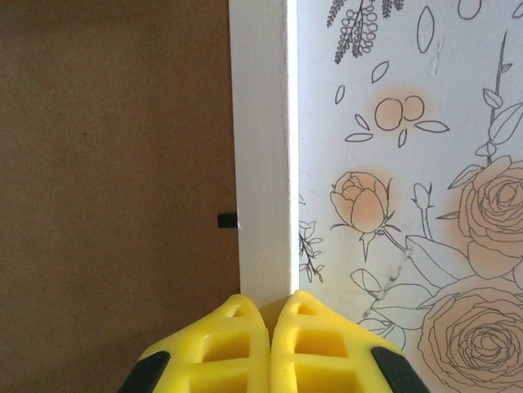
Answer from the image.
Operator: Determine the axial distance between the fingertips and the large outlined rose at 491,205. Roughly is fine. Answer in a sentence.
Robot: I'd say 10 mm.
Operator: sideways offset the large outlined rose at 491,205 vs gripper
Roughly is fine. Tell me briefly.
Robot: Probably 62 mm to the right.
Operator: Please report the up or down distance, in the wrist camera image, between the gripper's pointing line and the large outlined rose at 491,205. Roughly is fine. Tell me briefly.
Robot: Estimate: 31 mm up.
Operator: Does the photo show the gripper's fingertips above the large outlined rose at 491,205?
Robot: No.
